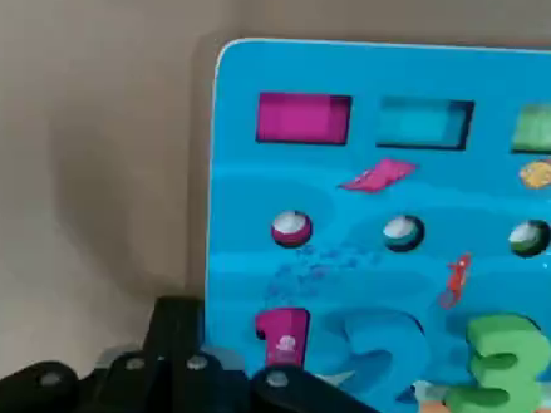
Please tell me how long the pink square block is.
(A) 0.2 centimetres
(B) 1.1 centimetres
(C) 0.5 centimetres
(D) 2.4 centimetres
D
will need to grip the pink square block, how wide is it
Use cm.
1.3 centimetres
